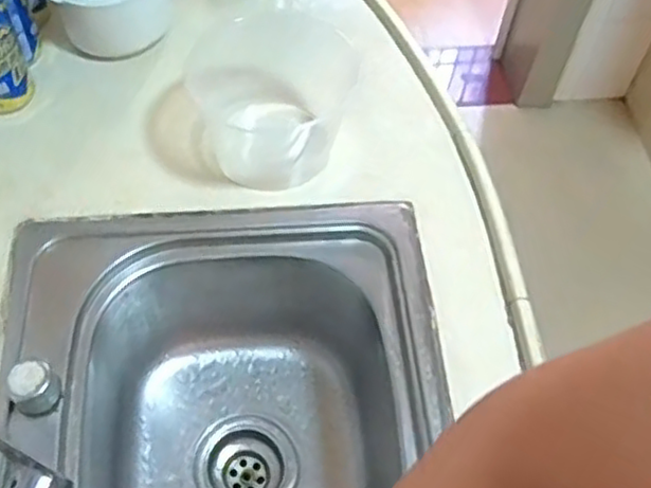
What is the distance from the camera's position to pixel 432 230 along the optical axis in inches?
28.59

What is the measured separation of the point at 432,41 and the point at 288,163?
1460 millimetres

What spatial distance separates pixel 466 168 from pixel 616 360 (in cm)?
46.4

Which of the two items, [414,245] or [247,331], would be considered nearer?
[414,245]

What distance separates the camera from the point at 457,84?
199.0cm

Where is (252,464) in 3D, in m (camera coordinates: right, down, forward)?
(-0.082, 0.246, 0.798)

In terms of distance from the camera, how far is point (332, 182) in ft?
2.464

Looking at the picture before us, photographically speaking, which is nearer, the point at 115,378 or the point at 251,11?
the point at 115,378

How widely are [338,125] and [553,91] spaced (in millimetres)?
1203

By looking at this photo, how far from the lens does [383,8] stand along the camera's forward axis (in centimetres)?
88.8

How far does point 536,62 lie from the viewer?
5.965 ft

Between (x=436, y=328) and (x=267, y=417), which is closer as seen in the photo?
(x=436, y=328)

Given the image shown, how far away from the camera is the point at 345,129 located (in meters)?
0.780

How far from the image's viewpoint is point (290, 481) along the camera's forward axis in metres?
0.758

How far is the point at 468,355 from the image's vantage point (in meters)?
0.640

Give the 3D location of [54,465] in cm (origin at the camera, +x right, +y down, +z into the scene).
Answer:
(-22.6, 18.5, 57.9)

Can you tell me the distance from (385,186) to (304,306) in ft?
0.496

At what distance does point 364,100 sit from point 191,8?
0.255 metres

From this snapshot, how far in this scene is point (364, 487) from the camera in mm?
732

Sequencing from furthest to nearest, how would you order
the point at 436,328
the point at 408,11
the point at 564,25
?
the point at 408,11, the point at 564,25, the point at 436,328

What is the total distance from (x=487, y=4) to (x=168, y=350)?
164.5 centimetres

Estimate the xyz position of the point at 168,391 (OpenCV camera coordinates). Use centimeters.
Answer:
(-17.6, 16.5, 79.4)

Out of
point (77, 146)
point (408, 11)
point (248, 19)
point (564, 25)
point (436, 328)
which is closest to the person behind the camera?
point (436, 328)
